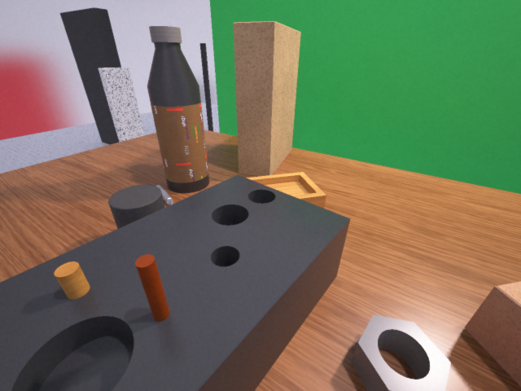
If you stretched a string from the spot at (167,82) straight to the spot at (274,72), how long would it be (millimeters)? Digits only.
122

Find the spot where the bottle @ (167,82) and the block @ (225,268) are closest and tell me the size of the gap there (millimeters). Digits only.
91

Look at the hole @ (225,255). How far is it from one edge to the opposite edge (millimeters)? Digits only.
16

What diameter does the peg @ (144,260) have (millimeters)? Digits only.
6

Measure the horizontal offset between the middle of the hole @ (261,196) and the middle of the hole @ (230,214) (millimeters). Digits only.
34

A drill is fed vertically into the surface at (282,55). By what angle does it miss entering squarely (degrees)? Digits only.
90

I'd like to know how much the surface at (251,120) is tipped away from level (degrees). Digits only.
90

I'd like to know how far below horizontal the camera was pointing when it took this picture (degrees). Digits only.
30

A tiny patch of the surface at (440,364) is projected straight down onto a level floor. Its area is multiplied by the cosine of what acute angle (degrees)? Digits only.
0

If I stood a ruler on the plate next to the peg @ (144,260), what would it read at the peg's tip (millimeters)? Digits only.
31

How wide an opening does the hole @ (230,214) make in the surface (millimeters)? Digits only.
26

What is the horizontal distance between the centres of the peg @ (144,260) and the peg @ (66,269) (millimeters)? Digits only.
44

